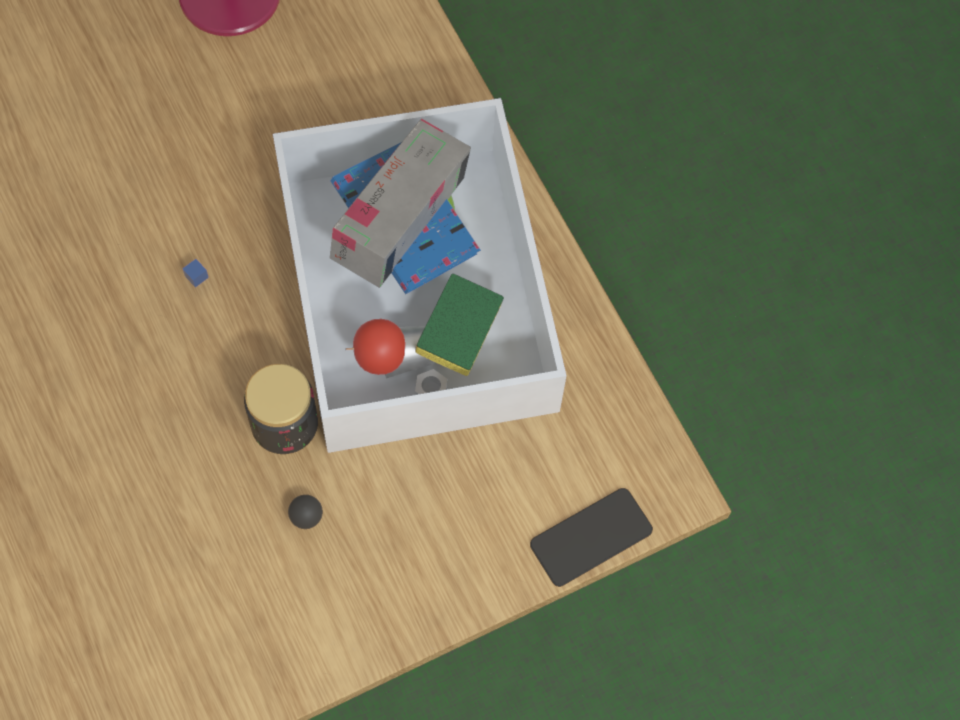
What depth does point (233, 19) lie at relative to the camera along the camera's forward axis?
2.350m

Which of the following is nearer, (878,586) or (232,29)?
(232,29)

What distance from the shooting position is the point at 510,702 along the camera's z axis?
288.5cm

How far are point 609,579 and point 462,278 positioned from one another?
3.325 feet

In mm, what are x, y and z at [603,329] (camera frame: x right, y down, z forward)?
(162, -40, 2192)

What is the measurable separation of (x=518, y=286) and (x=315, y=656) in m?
0.554

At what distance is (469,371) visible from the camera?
6.852 feet

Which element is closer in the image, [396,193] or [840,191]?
[396,193]

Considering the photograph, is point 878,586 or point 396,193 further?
point 878,586

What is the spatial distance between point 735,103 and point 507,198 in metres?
1.282

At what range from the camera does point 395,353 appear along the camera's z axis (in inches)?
80.27

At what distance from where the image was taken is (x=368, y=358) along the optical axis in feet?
6.679

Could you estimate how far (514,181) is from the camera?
2.138 m

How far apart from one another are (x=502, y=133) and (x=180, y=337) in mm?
494

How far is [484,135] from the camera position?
224.8 cm

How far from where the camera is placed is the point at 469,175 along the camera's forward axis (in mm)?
2274

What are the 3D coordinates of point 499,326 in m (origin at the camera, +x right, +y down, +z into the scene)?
(0.025, -0.044, 2.186)
